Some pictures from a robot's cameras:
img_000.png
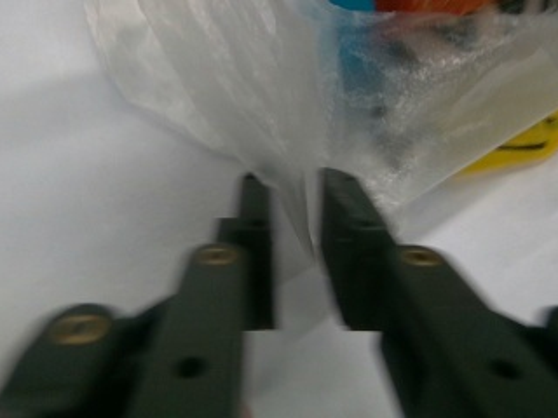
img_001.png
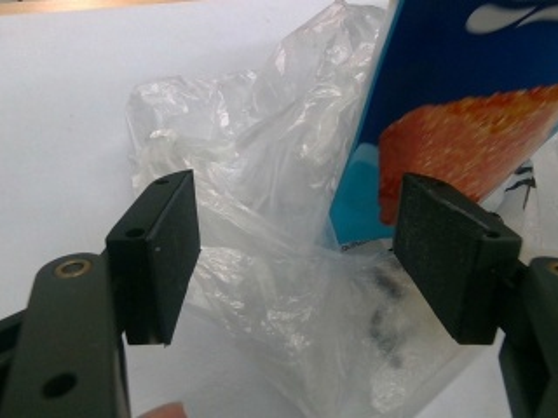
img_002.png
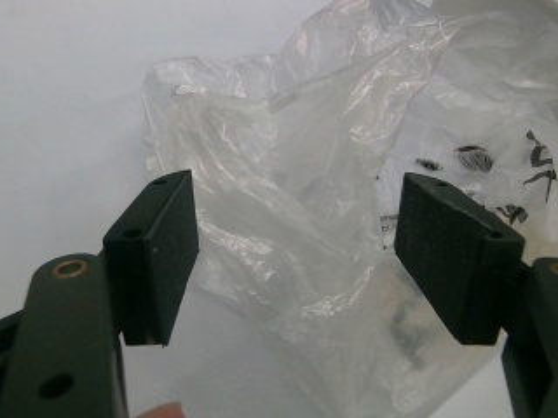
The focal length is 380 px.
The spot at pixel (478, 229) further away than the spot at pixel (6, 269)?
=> no
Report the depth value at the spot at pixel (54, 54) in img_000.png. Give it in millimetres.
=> 153
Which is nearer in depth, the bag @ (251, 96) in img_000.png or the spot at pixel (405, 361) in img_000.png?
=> spot at pixel (405, 361) in img_000.png
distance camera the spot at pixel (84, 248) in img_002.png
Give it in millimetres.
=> 186
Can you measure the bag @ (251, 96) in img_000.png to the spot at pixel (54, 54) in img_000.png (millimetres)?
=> 92
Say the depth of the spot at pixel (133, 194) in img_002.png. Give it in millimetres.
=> 210
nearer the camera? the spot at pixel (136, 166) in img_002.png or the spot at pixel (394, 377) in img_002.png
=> spot at pixel (394, 377) in img_002.png
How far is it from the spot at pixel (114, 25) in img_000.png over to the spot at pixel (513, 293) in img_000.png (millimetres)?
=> 184
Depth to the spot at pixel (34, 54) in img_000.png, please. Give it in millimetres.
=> 151
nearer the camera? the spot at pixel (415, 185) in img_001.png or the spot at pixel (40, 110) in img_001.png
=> spot at pixel (415, 185) in img_001.png
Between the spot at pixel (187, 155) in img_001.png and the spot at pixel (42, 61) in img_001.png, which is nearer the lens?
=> spot at pixel (187, 155) in img_001.png
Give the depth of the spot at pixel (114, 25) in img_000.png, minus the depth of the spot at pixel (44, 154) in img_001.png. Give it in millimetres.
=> -73
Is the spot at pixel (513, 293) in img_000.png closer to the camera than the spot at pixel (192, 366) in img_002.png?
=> yes
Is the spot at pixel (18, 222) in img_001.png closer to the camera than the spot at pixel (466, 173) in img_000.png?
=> no
